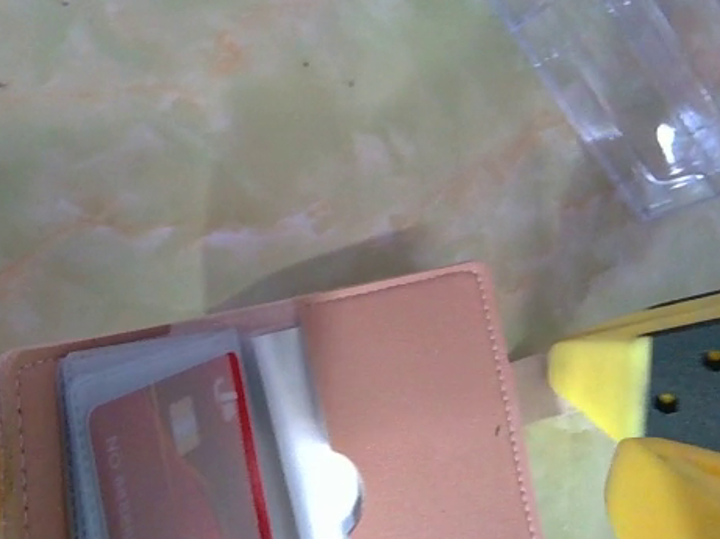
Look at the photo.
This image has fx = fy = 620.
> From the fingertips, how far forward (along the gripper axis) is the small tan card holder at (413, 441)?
approx. 44 mm
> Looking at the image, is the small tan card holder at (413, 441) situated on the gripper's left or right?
right
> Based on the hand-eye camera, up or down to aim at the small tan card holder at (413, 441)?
down
